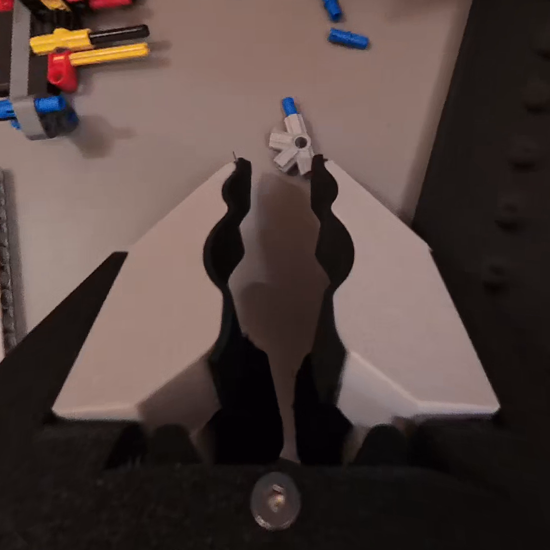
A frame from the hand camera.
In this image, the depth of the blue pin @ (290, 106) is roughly 15.2 centimetres.
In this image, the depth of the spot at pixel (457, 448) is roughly 6.3 centimetres.
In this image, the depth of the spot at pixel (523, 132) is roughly 13.3 centimetres.
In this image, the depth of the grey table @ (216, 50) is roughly 16.0 centimetres.
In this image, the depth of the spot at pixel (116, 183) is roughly 16.1 centimetres.
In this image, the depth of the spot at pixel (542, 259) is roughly 13.2 centimetres.
